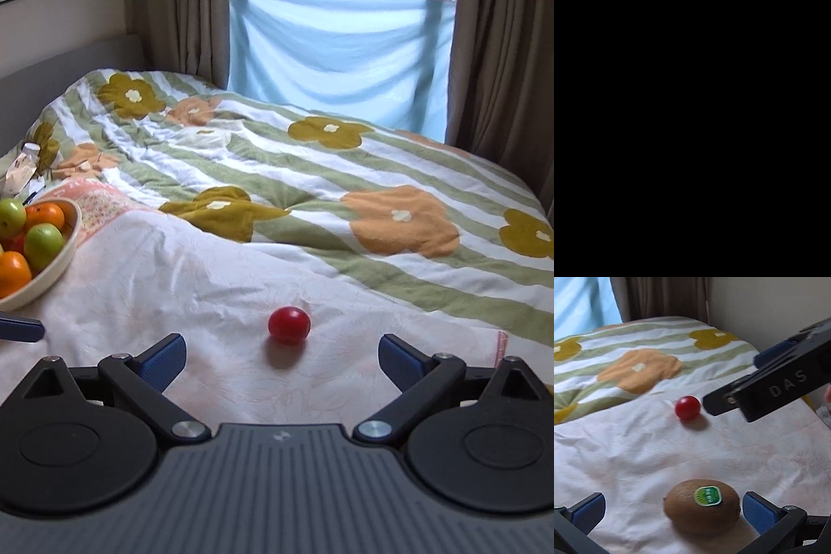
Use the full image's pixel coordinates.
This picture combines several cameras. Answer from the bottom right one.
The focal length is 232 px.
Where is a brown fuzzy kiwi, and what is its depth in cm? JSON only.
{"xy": [701, 510], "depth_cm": 17.3}
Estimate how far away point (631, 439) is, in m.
0.27
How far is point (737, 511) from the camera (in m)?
0.18
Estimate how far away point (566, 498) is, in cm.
21.6
